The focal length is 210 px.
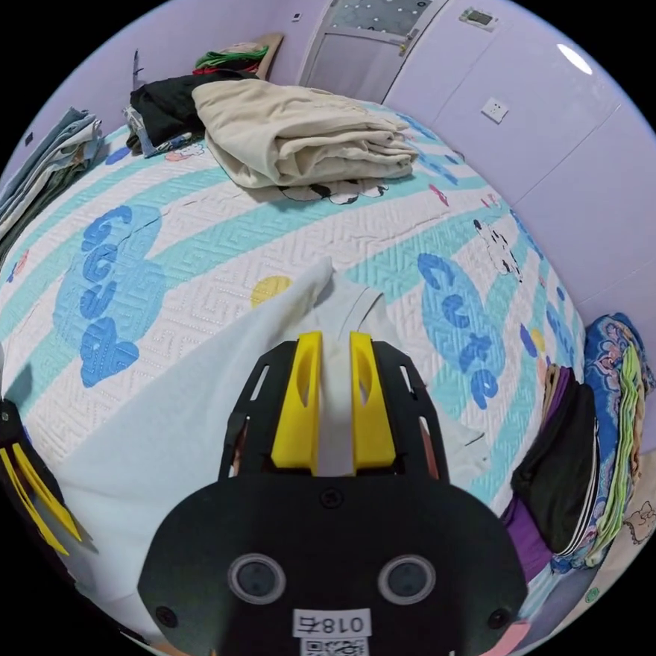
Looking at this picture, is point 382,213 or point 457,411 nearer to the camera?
point 457,411

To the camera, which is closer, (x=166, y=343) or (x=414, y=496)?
(x=414, y=496)

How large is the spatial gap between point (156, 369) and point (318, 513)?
182 mm

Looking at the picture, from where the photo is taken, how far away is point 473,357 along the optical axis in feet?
0.81

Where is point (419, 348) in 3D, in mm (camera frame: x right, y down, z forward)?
(104, 23, 224)

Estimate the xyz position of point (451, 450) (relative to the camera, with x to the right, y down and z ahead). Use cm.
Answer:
(13.4, 13.2, 17.9)

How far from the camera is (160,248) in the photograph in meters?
0.19

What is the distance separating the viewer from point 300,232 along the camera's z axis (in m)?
0.24

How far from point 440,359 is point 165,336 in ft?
0.96

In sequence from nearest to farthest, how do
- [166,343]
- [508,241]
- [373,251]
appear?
1. [166,343]
2. [373,251]
3. [508,241]

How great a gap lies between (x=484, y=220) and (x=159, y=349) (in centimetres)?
73.1

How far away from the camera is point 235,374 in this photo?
0.525 feet

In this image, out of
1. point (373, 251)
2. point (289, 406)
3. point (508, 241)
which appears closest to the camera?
point (289, 406)

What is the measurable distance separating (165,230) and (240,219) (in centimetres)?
9.6

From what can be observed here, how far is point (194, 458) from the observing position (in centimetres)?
12.8

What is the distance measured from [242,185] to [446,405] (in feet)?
1.25

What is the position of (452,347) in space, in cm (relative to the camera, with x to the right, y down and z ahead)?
(15.9, 2.3, 24.0)

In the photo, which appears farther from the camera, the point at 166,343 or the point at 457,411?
the point at 457,411

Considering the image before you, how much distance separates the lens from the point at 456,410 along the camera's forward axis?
0.21m

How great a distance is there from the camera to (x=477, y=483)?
0.577 feet

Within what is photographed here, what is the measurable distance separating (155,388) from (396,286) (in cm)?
27.4

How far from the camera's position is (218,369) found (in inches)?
6.31

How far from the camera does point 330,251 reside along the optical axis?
0.24 metres
